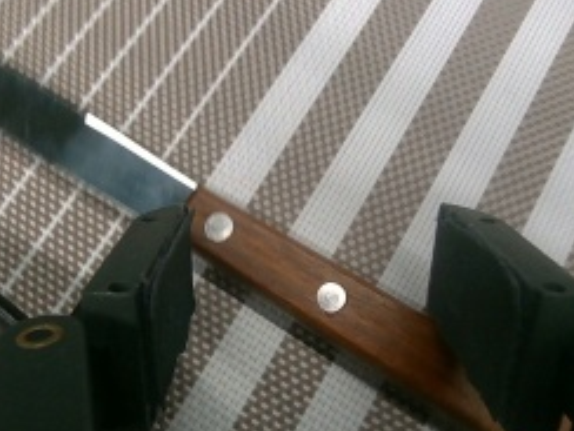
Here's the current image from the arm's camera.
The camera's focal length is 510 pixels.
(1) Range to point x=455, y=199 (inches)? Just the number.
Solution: 4.6
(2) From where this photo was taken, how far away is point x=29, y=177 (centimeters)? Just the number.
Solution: 11.7
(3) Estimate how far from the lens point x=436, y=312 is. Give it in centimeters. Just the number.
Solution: 9.2
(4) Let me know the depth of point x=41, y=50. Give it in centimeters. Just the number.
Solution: 12.8
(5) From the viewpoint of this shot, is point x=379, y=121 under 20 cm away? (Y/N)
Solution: Y
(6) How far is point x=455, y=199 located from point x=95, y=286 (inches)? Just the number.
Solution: 3.2
